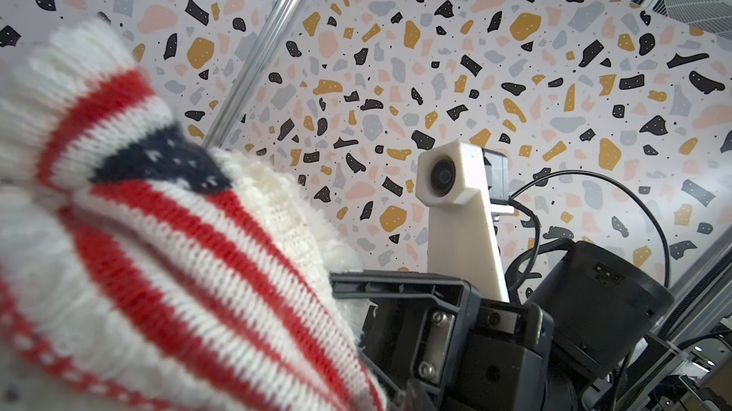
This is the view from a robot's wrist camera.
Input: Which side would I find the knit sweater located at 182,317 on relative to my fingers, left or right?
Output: Left for the knit sweater located at 182,317.
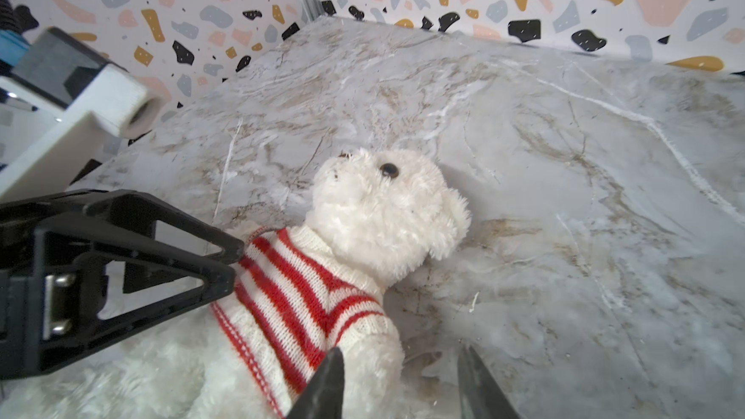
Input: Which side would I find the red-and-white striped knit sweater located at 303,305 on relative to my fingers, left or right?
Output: Left for the red-and-white striped knit sweater located at 303,305.
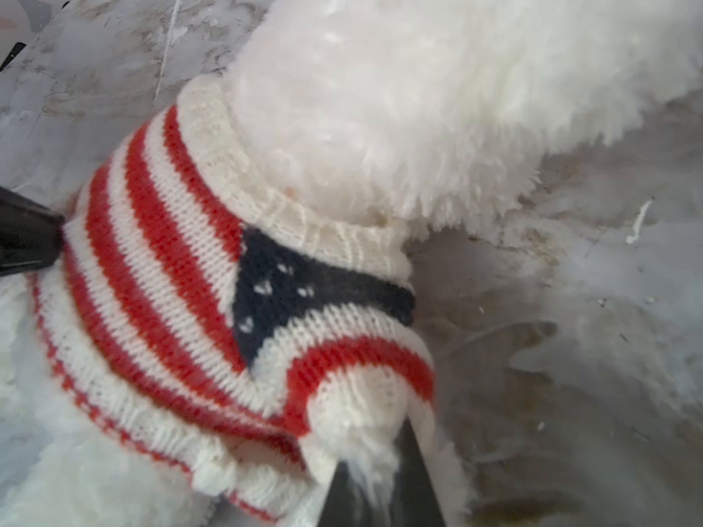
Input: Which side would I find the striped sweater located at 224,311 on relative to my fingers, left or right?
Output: Left for the striped sweater located at 224,311.
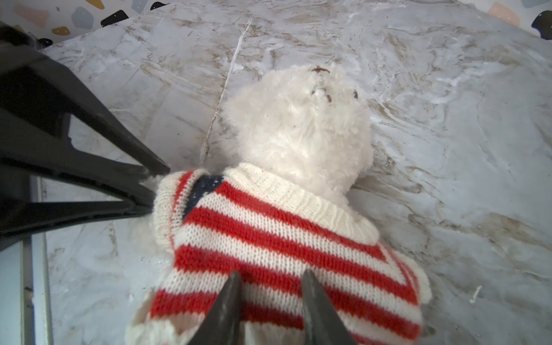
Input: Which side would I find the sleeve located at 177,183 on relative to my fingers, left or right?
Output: Left for the sleeve located at 177,183.
